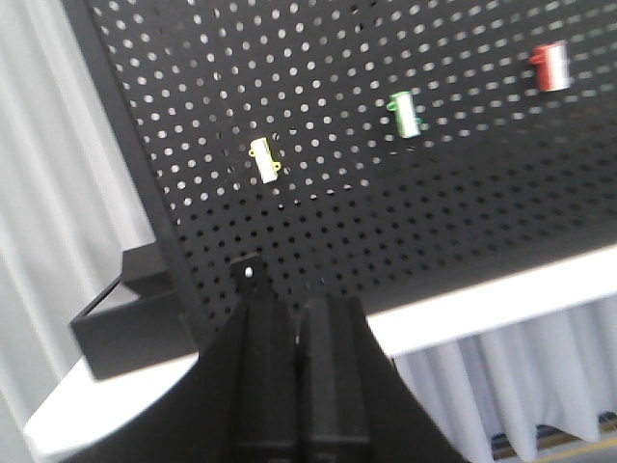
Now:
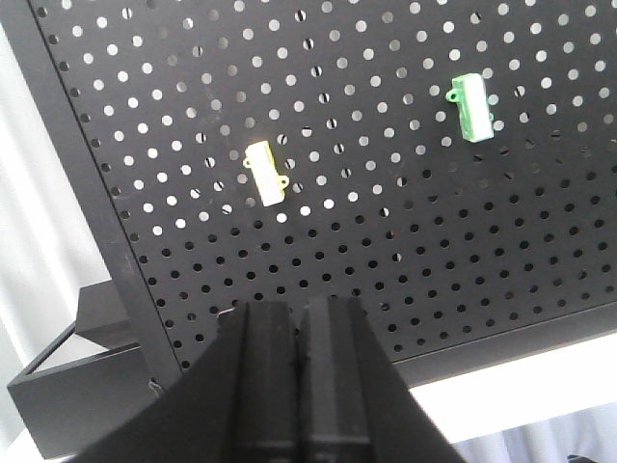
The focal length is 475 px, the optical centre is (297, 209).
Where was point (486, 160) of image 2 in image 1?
[417, 150]
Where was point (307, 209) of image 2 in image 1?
[293, 186]
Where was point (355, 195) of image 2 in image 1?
[327, 175]
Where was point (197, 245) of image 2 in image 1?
[215, 212]
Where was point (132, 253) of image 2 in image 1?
[169, 218]
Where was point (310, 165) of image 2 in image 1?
[295, 154]
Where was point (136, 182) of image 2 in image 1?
[173, 167]
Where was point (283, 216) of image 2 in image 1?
[277, 191]
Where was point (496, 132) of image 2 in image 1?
[422, 131]
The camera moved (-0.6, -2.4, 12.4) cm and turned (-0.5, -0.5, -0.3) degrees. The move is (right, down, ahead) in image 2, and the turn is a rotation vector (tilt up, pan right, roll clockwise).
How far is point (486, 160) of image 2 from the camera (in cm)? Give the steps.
Same point in image 1: (417, 150)
Lens distortion: small
Corrected for the turn = (417, 150) rotated by (0.5, 0.5, 0.3) degrees = (422, 146)
Disparity in x = 422 - 486 = -64 px
Pixels from centre = 422 - 297 = 125 px
Depth = (focal length · move right - pixels from centre · move ahead) / disparity = (475 · (-0.6) - 125 · 12.4) / (-64) = (-285 - 1550) / (-64) = -1835 / (-64) = 28.7 cm
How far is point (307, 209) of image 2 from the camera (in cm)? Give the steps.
Same point in image 1: (293, 186)
Lens distortion: small
Corrected for the turn = (293, 186) rotated by (0.5, 0.5, 0.3) degrees = (297, 182)
Disparity in y = 182 - 209 = -27 px
Pixels from centre = 182 - 209 = -27 px
Depth = (focal length · move down - pixels from centre · move ahead) / disparity = (475 · (-2.4) - (-27) · 12.4) / (-27) = (-1140 - (-334.8)) / (-27) = -805.2 / (-27) = 29.8 cm
